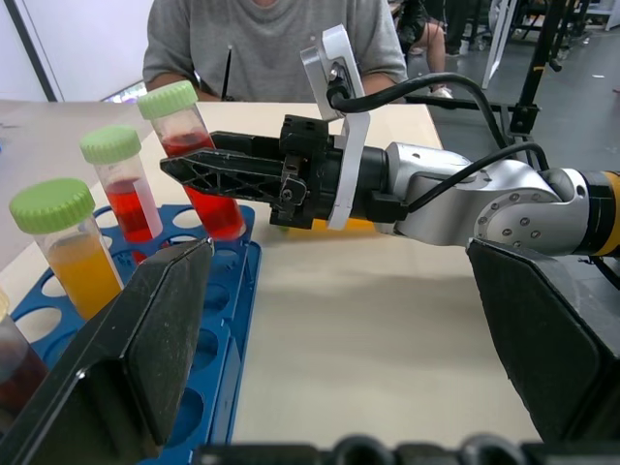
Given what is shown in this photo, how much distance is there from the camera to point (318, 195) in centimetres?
23.7

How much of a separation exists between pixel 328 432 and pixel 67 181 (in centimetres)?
19.5

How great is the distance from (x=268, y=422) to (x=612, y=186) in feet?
0.839

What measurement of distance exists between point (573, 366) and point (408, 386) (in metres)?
0.179

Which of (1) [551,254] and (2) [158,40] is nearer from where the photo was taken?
(1) [551,254]

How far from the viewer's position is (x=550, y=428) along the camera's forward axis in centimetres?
7.0

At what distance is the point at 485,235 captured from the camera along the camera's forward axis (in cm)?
24.2

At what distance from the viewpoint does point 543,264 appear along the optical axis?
0.250 feet

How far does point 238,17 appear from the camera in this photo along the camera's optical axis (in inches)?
31.07

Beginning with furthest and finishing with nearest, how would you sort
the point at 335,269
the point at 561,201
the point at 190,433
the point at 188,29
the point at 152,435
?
the point at 188,29, the point at 335,269, the point at 561,201, the point at 190,433, the point at 152,435

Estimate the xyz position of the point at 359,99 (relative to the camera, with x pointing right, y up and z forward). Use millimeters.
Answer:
(26, 72, 203)

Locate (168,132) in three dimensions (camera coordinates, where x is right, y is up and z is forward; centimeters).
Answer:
(-8.4, 6.0, 22.4)

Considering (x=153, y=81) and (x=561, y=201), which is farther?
(x=153, y=81)

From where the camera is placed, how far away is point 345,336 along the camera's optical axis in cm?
25.9

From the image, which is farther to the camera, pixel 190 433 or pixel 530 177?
pixel 530 177

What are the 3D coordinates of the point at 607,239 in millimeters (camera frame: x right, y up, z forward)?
(191, -4, 242)

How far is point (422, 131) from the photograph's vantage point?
0.544m

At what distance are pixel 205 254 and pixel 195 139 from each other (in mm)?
155

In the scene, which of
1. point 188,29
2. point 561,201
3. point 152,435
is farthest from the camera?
point 188,29

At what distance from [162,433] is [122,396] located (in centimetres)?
1.3

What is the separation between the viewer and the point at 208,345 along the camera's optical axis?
218 millimetres

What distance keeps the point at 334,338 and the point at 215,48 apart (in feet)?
2.575

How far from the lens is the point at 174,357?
7.5cm
